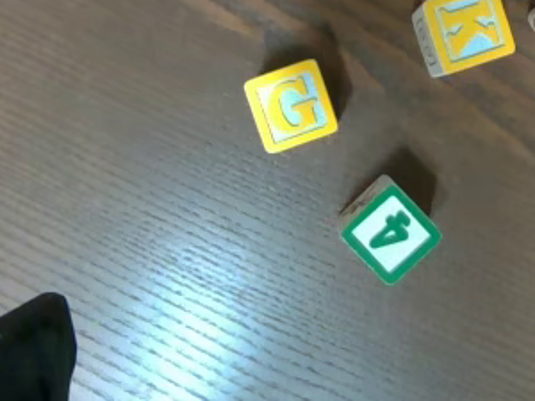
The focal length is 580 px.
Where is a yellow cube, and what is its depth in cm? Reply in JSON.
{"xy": [291, 106], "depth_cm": 22.6}
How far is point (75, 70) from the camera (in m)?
0.255
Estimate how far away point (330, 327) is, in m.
0.260
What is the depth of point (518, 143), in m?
0.257
